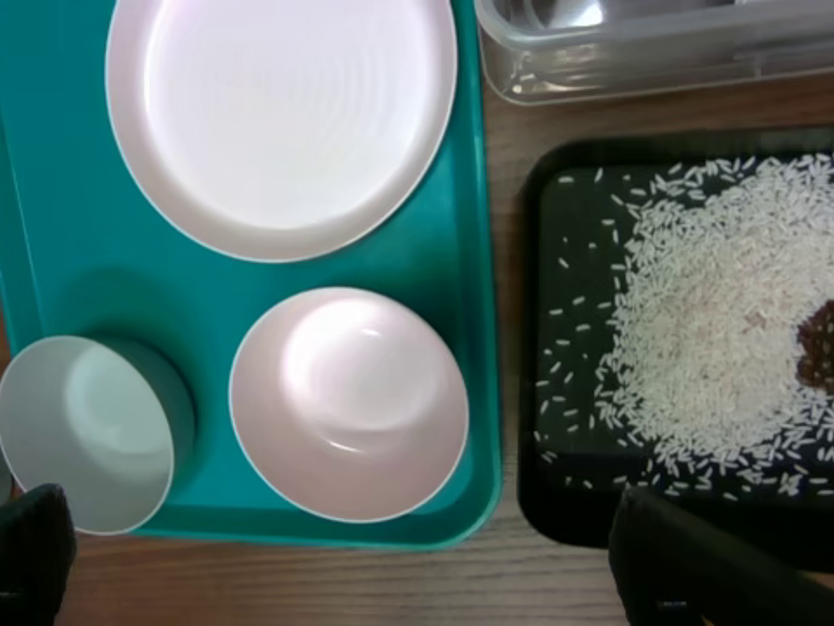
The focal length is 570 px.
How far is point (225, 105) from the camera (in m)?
0.305
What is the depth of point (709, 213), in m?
0.258
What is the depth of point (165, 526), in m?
0.362
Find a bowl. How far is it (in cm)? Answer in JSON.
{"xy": [346, 385], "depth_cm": 30.9}
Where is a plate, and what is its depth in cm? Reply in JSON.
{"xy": [280, 96], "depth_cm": 29.8}
